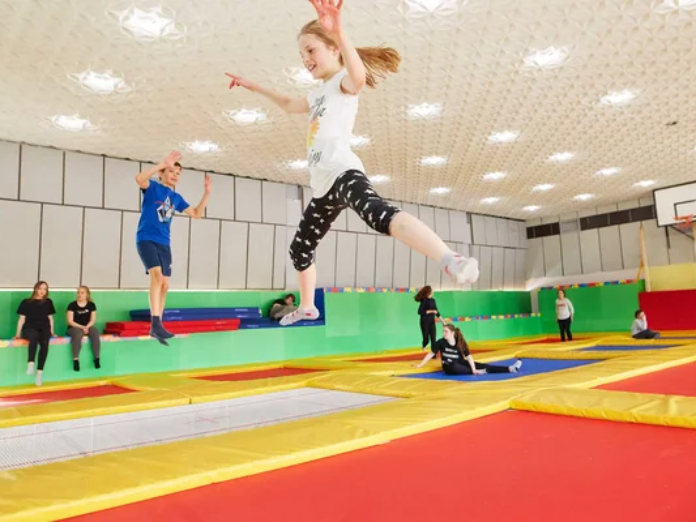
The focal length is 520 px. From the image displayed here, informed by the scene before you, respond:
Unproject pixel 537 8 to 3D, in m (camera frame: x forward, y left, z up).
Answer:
(5.23, -1.92, 2.56)

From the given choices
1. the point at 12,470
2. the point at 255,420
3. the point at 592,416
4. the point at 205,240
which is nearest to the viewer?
the point at 12,470

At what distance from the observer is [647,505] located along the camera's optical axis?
4.60 ft

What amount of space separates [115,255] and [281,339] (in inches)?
126

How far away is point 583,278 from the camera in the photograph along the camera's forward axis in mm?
14962

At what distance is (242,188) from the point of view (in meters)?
10.6

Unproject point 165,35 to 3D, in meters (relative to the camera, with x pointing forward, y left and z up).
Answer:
(5.52, 1.90, 2.35)

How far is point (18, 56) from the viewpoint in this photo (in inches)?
227

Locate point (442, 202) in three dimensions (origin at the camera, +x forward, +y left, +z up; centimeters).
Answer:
(1353, -246, 151)

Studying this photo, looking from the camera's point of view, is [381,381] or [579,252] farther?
[579,252]

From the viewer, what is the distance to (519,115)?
25.9ft

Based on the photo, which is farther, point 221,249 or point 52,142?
point 221,249

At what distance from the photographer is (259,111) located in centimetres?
743

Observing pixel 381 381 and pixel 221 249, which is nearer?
pixel 381 381

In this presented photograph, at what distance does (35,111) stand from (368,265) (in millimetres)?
7443

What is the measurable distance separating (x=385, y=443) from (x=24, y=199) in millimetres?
7999

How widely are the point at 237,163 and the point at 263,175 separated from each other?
867mm

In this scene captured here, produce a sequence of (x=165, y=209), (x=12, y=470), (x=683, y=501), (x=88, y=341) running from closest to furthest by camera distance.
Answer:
(x=683, y=501) → (x=12, y=470) → (x=165, y=209) → (x=88, y=341)

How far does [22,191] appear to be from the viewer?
8.21 meters

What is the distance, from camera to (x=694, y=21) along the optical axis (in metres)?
5.56

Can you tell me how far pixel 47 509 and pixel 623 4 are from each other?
20.3 ft

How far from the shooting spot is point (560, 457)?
1.94 metres

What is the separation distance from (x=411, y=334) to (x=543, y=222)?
684 centimetres
